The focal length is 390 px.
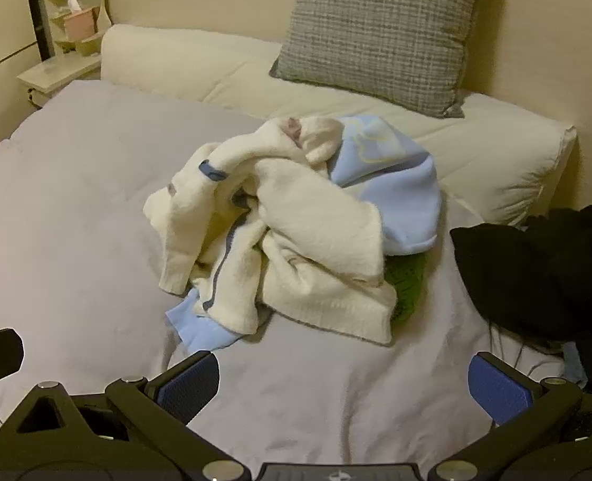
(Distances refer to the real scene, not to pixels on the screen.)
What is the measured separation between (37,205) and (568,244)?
0.958 metres

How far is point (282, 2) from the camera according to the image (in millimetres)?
831

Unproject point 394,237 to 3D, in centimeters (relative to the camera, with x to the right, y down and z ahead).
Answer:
(12.6, -0.4, 49.4)

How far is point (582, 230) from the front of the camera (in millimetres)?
467

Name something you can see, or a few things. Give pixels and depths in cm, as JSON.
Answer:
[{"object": "lilac-grey duvet", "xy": [55, 225], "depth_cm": 65.4}, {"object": "pale blue garment", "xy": [391, 177], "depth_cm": 55.5}, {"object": "grey woven cushion", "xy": [386, 10], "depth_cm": 60.6}]

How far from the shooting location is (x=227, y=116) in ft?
2.808

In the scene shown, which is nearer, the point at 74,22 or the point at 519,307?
the point at 519,307

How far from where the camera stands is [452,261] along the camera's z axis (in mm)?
578

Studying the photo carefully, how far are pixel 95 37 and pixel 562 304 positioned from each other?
1779 mm

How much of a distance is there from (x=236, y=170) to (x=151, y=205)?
0.878ft

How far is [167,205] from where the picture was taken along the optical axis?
25.47 inches

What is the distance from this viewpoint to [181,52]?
961 mm

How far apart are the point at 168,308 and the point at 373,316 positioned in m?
0.310

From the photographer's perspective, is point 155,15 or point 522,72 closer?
point 522,72

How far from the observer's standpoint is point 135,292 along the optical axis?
1.894 feet

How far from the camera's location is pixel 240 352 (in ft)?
1.706

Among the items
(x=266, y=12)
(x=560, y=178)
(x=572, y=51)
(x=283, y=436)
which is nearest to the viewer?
(x=283, y=436)

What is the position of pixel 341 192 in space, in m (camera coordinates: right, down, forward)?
(0.051, -0.055, 0.446)
